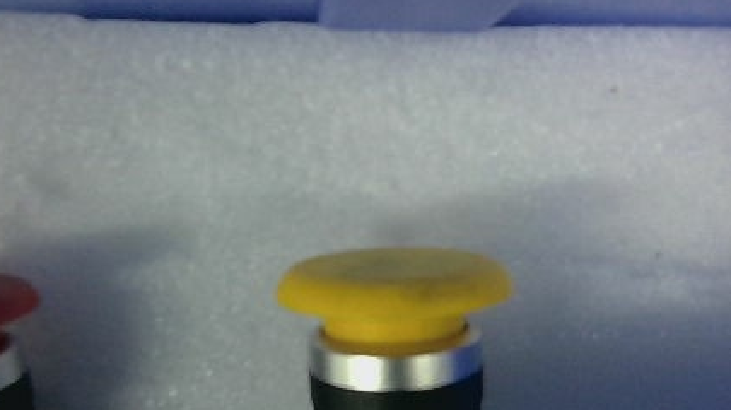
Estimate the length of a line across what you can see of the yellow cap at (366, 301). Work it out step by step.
Physical size ≈ 4.0 cm
Edge pixels: (279, 301), (501, 301)
Size in pixels = 501 − 279 = 222 px
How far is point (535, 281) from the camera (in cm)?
16.5
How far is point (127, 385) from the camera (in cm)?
16.6
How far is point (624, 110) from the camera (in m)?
0.159
